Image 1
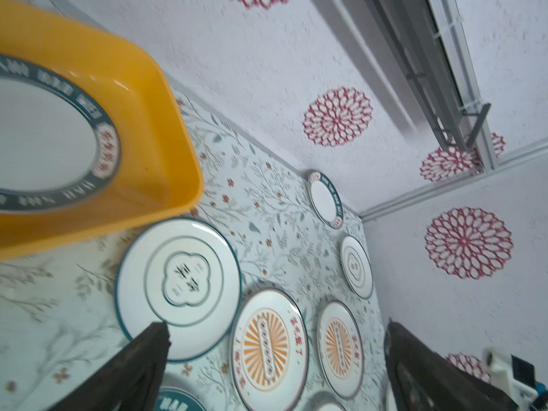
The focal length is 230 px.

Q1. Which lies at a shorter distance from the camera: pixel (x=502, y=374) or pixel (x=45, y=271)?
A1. Looking at pixel (x=502, y=374) and pixel (x=45, y=271), the camera sits closer to pixel (x=45, y=271).

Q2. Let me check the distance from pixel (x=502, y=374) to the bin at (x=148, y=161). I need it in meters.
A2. The estimated distance from the bin at (x=148, y=161) to pixel (x=502, y=374) is 0.577 metres.

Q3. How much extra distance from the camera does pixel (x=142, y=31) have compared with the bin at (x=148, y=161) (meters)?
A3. The distance from the camera to pixel (x=142, y=31) exceeds that to the bin at (x=148, y=161) by 0.060 metres.

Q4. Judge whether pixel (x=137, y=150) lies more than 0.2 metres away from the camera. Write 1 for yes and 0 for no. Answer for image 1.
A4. 1

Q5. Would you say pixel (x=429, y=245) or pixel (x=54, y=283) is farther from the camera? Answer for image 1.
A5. Seen from the camera, of pixel (x=429, y=245) and pixel (x=54, y=283) the further one is pixel (x=429, y=245).

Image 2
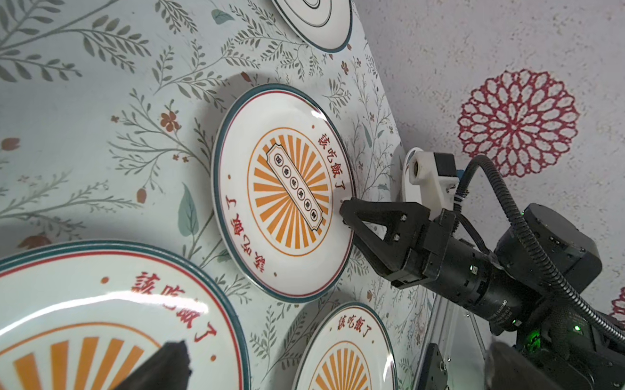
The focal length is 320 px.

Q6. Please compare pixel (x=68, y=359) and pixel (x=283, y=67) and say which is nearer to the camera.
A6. Of pixel (x=68, y=359) and pixel (x=283, y=67), nearest the camera position is pixel (x=68, y=359).

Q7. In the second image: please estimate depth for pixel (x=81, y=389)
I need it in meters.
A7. The range from the camera to pixel (x=81, y=389) is 0.165 metres.

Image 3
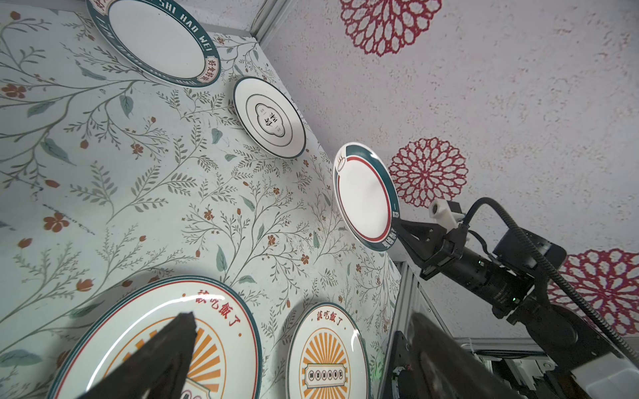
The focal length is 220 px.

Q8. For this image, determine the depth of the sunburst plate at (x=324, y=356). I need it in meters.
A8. Looking through the camera, the sunburst plate at (x=324, y=356) is about 0.347 metres away.

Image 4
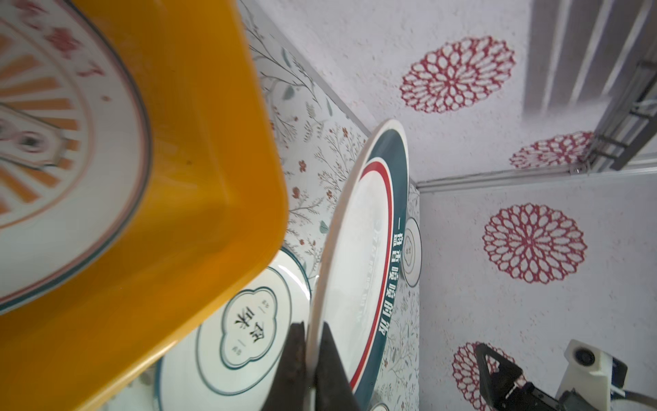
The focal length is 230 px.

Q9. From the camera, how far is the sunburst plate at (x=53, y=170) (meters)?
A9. From where the picture was taken, the sunburst plate at (x=53, y=170) is about 0.121 metres away.

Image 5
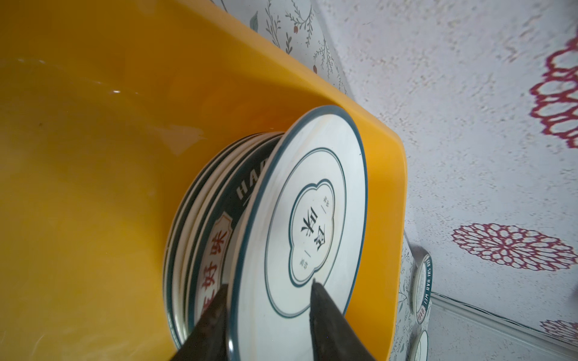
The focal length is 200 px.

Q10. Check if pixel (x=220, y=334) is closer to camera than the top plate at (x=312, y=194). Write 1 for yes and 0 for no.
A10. 1

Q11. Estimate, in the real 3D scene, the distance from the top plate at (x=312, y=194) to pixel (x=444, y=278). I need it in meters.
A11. Pixel (x=444, y=278) lies at a distance from the top plate at (x=312, y=194) of about 0.831 metres.

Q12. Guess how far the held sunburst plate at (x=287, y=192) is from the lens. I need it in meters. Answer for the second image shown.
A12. The held sunburst plate at (x=287, y=192) appears at a camera distance of 0.295 metres.

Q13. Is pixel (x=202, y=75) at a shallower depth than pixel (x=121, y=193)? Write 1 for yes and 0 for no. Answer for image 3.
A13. 0

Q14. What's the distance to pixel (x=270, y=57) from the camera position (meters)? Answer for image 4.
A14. Relative to the camera, pixel (x=270, y=57) sits at a depth of 0.297 metres.

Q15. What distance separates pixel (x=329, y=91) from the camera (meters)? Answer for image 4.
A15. Pixel (x=329, y=91) has a depth from the camera of 0.400 metres.

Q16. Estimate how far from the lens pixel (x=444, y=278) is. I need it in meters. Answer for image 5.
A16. The camera is separated from pixel (x=444, y=278) by 0.670 metres.

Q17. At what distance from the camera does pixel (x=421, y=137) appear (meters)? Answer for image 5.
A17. In camera coordinates, pixel (x=421, y=137) has a depth of 0.329 metres.

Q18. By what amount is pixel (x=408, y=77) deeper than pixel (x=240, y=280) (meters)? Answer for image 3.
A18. From the camera, pixel (x=408, y=77) is more distant than pixel (x=240, y=280) by 0.193 metres.

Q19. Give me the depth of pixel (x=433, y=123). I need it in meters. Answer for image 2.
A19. The z-distance from the camera to pixel (x=433, y=123) is 0.558 metres.

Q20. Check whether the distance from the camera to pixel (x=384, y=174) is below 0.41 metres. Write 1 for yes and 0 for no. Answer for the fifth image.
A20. 1

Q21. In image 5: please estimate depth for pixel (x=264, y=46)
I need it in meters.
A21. In camera coordinates, pixel (x=264, y=46) has a depth of 0.095 metres.

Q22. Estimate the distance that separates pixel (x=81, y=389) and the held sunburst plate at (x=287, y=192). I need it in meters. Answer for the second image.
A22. The distance of pixel (x=81, y=389) from the held sunburst plate at (x=287, y=192) is about 0.181 metres.

